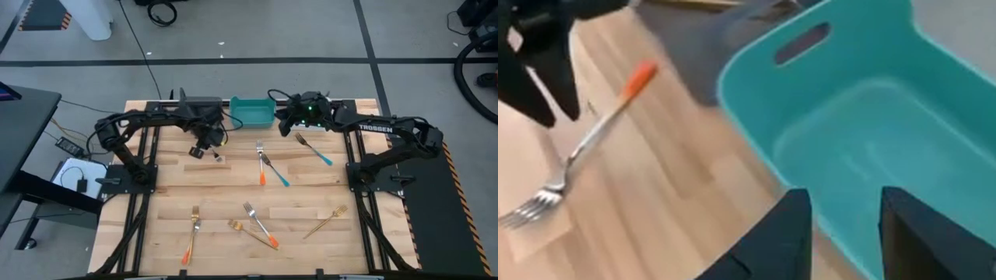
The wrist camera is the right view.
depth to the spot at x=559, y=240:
36.6 centimetres
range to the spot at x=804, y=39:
34.6 centimetres
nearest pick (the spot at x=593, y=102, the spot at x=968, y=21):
The spot at x=593, y=102
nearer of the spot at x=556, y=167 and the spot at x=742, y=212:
The spot at x=742, y=212
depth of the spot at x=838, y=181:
33.5 centimetres
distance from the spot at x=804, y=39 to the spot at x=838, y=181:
9.8 centimetres
